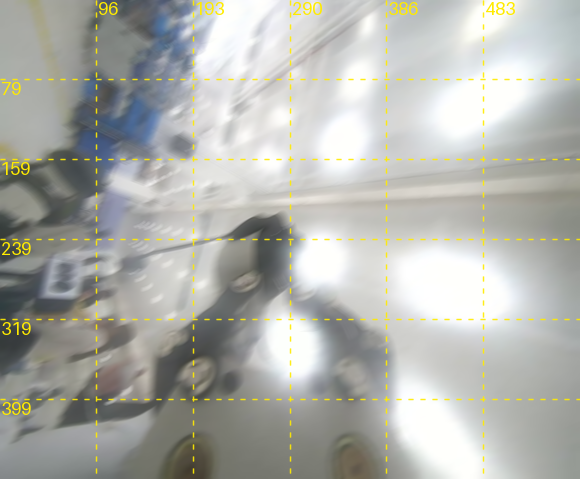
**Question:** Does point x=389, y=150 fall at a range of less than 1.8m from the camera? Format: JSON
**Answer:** {"answer": false}

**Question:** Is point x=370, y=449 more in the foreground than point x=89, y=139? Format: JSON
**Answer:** {"answer": true}

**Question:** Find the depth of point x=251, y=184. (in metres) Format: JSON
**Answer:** {"answer_m": 6.41}

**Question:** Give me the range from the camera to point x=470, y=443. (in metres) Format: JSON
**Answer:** {"answer_m": 2.54}

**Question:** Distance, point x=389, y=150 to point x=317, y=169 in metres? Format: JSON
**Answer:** {"answer_m": 1.50}

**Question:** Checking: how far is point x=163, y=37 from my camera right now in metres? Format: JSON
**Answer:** {"answer_m": 4.11}

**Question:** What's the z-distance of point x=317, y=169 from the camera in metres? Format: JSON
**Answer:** {"answer_m": 4.77}

